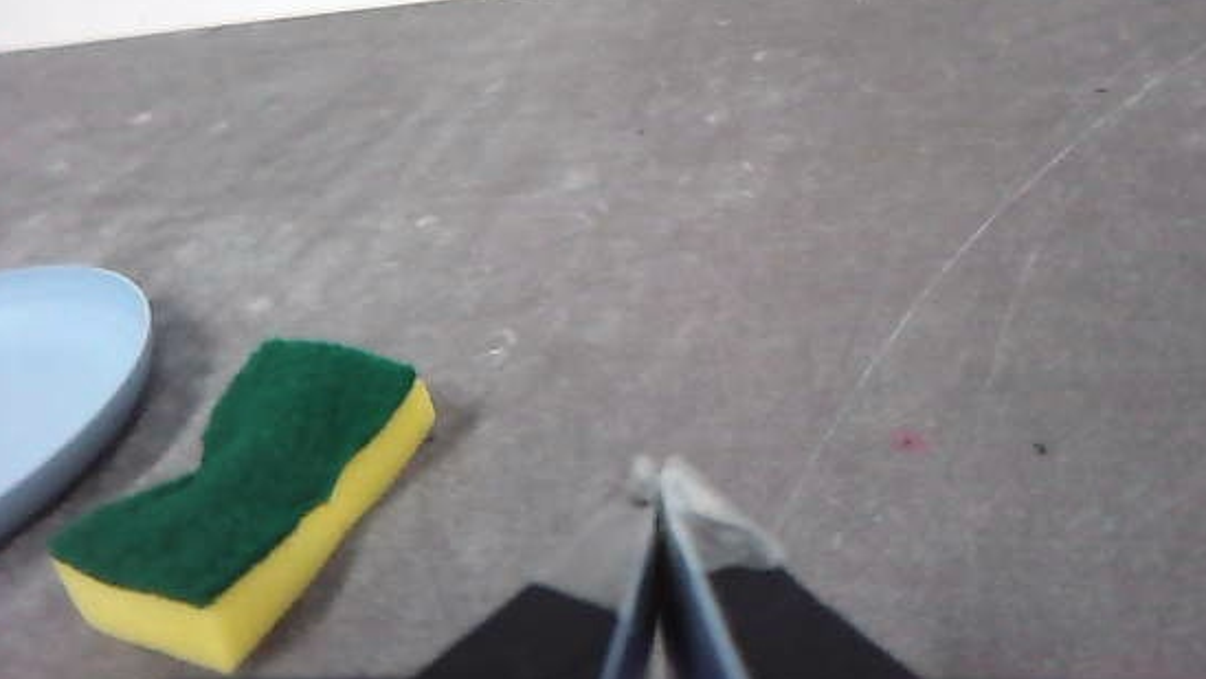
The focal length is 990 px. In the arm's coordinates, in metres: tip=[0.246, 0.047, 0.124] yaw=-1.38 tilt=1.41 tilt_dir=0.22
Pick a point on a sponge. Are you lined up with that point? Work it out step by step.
Sponge: pixel (249, 493)
Spot straight below the gripper: below the picture
Gap right in the picture ≈ -0.132 m
Gap up in the picture ≈ 0.115 m
Picture right, in the arm's axes = (cos(yaw), sin(yaw)) = (cos(-1.38), sin(-1.38)) = (0.190, -0.982)
Picture up, in the arm's axes = (-sin(yaw), cos(yaw)) = (0.982, 0.190)
Move = gap right × picture right + gap up × picture up = -0.132 × (0.190, -0.982) + 0.115 × (0.982, 0.190) = (0.088, 0.151) m
Target = tip + move = (0.246, 0.047) + (0.088, 0.151) = (0.334, 0.198) m
Distance to move = √(0.088² + 0.151²) = 0.175 m
Lined up (within 0.02 m)? 0.175 ≥ 0.02, so no
